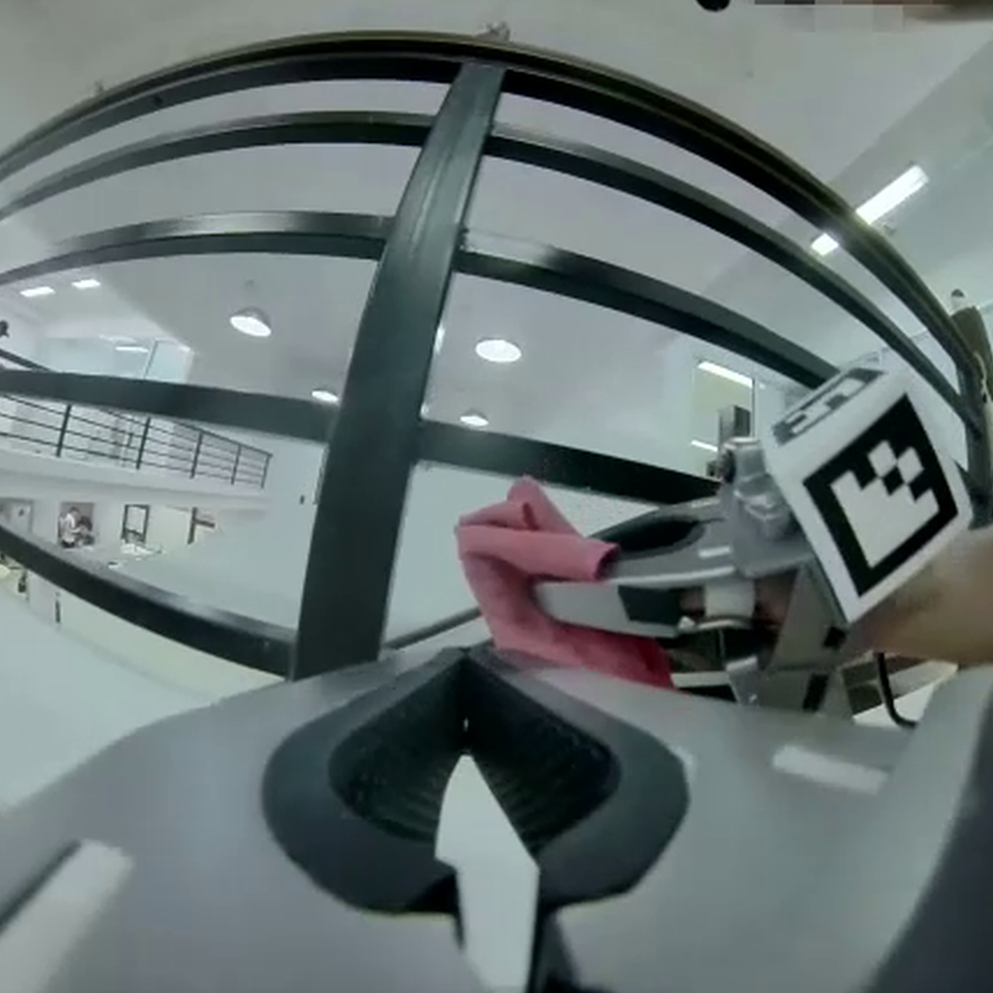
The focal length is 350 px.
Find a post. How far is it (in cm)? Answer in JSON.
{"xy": [390, 359], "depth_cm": 24.2}
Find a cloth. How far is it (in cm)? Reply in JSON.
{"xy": [531, 579], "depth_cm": 17.8}
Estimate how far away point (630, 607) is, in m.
0.143
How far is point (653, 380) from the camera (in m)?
2.985
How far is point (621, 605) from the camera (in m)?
0.145
